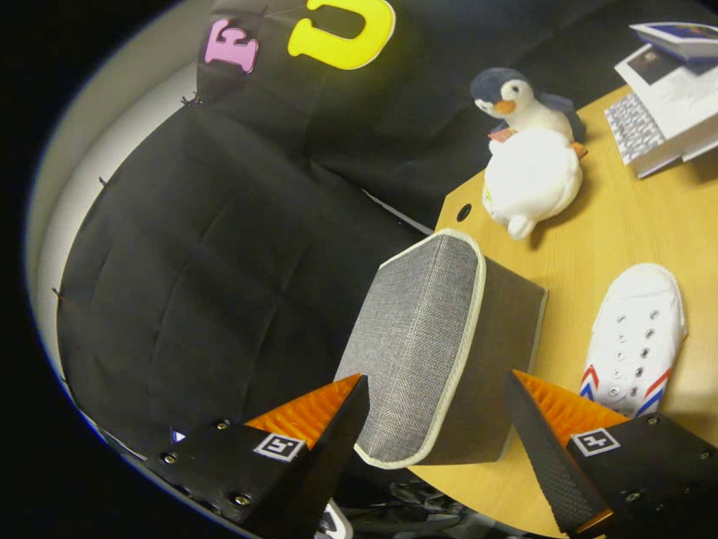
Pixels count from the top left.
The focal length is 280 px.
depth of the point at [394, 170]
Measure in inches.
It's about 36 inches away.
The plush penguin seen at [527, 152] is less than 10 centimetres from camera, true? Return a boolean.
False
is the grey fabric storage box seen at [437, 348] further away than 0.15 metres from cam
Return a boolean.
True
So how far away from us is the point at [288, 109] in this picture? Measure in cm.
84 centimetres or so.
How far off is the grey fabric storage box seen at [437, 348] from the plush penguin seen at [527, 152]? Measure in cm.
About 31 centimetres apart.
